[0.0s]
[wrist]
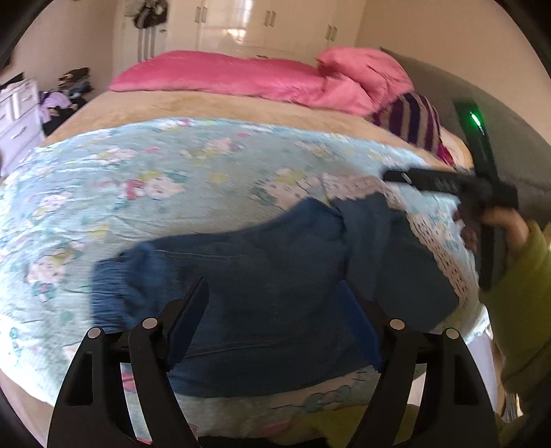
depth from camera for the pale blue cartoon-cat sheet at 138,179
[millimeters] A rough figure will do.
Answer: 306 millimetres or so.
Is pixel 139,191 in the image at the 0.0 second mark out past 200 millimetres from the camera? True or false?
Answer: True
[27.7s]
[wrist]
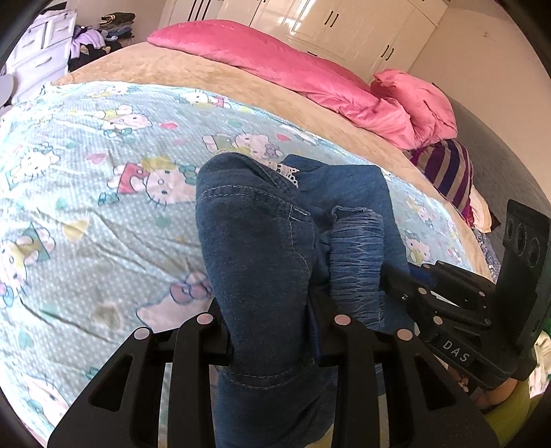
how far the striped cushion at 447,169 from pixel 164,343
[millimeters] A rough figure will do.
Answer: Close to 1128 millimetres.
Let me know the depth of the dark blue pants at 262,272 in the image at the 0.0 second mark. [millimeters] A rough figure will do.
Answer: About 225 millimetres.
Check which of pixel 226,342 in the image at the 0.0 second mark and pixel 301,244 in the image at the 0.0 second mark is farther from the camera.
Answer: Pixel 301,244 in the image at the 0.0 second mark, I'd say.
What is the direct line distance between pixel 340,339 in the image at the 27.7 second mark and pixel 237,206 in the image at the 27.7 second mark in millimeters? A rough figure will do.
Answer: Somewhere around 80 millimetres.
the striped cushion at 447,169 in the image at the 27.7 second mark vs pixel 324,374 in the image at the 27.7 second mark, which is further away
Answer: The striped cushion at 447,169 in the image at the 27.7 second mark is deeper.
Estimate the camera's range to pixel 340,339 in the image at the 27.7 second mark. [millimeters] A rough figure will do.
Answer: 70 millimetres.
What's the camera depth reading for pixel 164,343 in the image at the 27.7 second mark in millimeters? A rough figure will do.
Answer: I'd say 65 millimetres.
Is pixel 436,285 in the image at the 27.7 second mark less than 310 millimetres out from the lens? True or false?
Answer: True
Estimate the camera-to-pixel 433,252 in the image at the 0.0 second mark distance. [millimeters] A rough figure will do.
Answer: Estimated at 298 millimetres.
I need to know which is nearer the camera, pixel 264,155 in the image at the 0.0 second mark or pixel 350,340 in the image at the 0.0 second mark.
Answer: Pixel 350,340 in the image at the 0.0 second mark is the nearer one.
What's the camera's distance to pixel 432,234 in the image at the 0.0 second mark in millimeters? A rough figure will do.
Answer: 341 millimetres, roughly.
